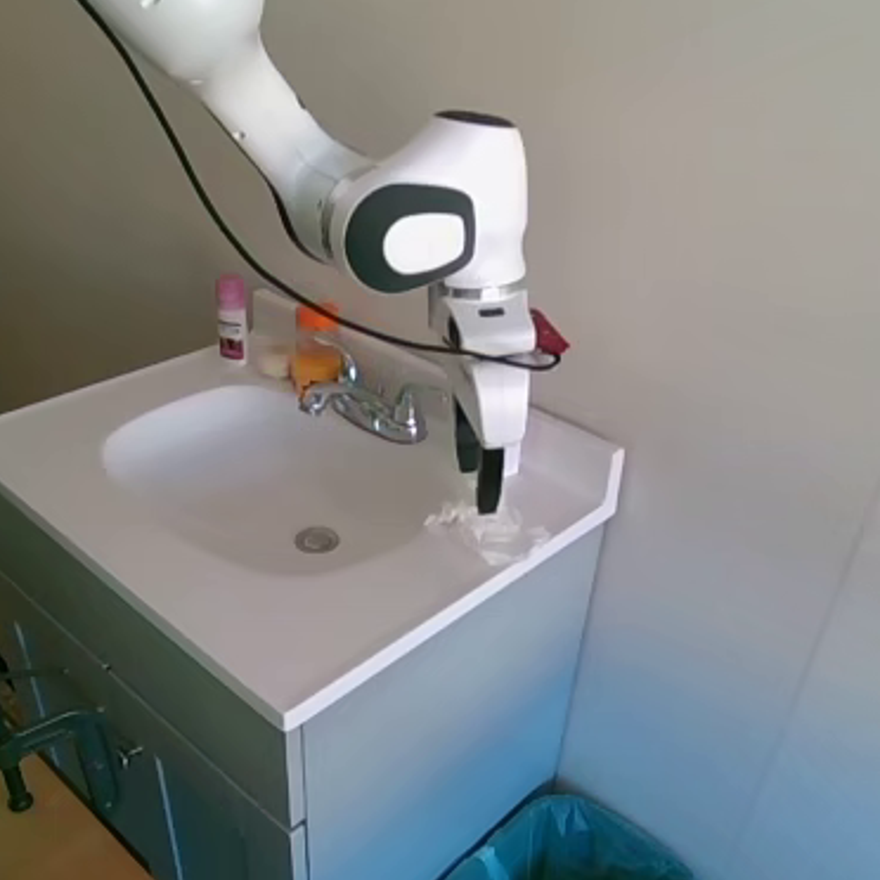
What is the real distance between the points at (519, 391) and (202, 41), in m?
0.347
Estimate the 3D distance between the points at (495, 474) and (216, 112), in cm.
38.1
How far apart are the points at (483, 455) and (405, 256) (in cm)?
20.2
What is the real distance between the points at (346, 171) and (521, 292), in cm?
17.7
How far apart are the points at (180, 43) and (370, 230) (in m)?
0.179
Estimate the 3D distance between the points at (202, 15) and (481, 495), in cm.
45.5
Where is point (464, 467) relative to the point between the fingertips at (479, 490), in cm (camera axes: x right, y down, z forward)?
-1.2, -2.6, 2.9
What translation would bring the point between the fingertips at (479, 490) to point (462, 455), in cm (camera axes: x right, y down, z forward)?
-1.5, -3.8, 2.1
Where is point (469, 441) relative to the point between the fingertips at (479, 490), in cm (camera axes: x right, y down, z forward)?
-0.9, -5.1, 1.4
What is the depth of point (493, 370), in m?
0.769
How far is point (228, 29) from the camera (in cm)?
60.0
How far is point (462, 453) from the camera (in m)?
0.953
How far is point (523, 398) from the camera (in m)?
0.778
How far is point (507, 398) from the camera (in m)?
0.776
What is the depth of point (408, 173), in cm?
71.1
